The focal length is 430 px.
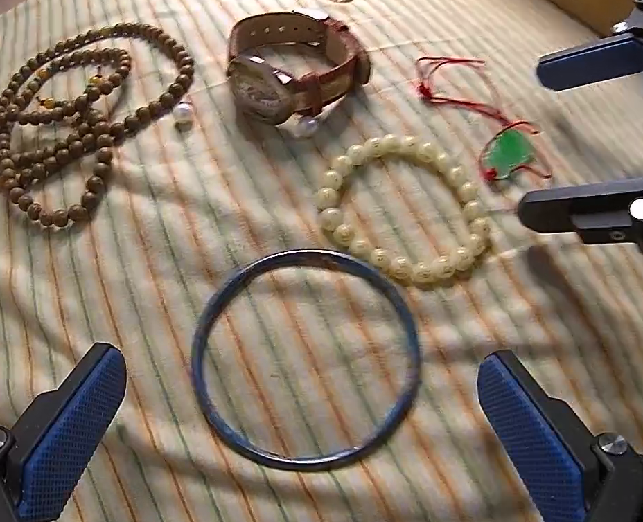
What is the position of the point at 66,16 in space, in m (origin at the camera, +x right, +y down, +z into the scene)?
(-0.159, -0.151, 0.200)

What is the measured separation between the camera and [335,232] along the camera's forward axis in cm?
14.3

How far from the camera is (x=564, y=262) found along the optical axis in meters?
0.143

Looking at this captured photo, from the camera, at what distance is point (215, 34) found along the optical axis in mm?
189

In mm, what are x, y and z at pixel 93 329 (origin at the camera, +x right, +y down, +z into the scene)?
(-75, 24, 126)

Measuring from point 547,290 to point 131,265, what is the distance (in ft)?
0.479

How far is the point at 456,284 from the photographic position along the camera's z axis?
0.455ft

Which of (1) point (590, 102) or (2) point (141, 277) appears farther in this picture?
(1) point (590, 102)

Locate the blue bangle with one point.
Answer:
(305, 357)

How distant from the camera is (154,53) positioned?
0.183m

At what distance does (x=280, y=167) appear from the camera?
0.156 meters

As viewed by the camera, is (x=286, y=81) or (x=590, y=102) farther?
(x=590, y=102)

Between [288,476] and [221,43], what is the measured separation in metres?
0.188

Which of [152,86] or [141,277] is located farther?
[152,86]

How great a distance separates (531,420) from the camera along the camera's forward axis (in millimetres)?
81

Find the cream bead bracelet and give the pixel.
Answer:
(404, 212)

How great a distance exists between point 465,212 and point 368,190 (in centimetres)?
3.7

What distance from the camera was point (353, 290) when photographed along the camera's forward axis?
137 millimetres

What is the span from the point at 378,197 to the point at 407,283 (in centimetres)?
3.4

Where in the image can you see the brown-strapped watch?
(296, 70)
